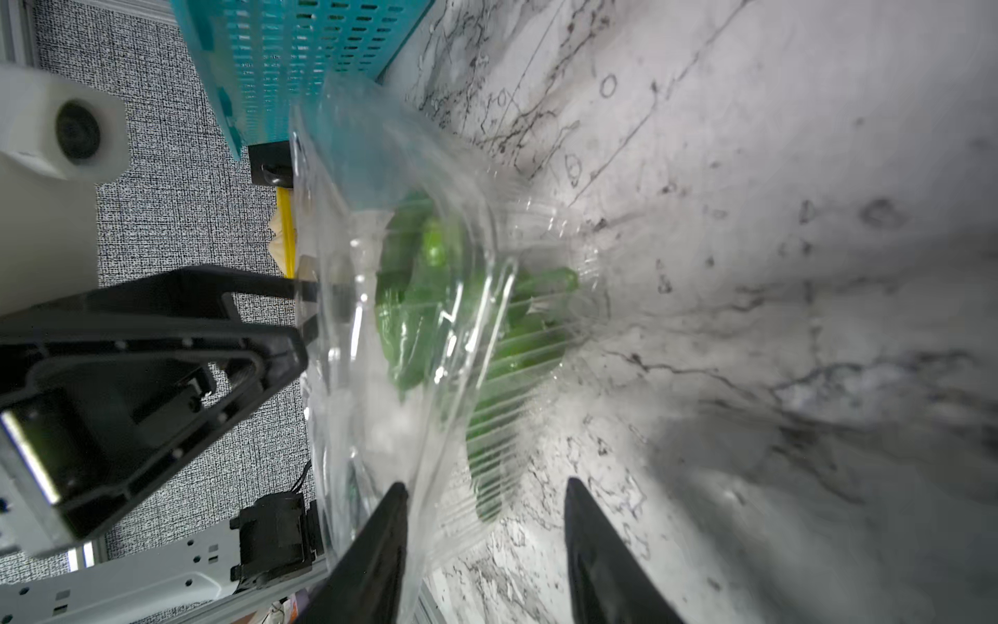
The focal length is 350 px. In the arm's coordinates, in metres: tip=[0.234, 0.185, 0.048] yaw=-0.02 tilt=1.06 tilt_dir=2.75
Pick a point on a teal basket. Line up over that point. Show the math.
Teal basket: pixel (265, 48)
Spot straight below the gripper: (590, 458)
Gap right in the image ≈ -0.158 m
Gap up in the image ≈ 0.162 m
Image right, in the arm's axes = (cos(yaw), sin(yaw)) = (cos(-0.02), sin(-0.02)) = (1.000, -0.020)
Image up, in the arm's axes = (-sin(yaw), cos(yaw)) = (0.020, 1.000)
Move = gap right · image right + gap up · image up = -0.158 · (1.000, -0.020) + 0.162 · (0.020, 1.000) = (-0.155, 0.165) m
New position = tip + move = (0.234, 0.185) + (-0.155, 0.165) = (0.079, 0.350) m
Length of the move = √((-0.155)² + 0.165²) = 0.226 m
Already lined up (within 0.02 m)? 0.226 ≥ 0.02, so no
